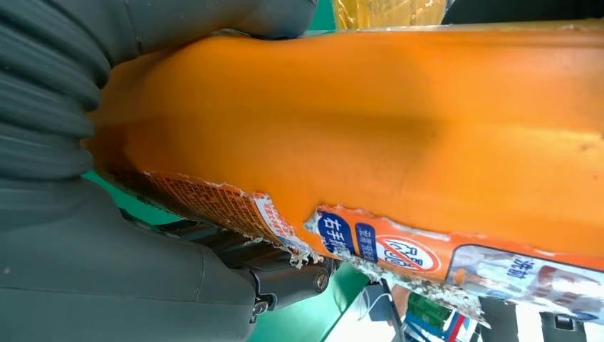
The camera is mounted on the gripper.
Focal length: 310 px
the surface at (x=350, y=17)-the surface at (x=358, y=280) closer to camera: the surface at (x=350, y=17)
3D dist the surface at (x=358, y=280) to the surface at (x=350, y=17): 56.3 centimetres
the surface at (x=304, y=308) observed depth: 57.4 centimetres
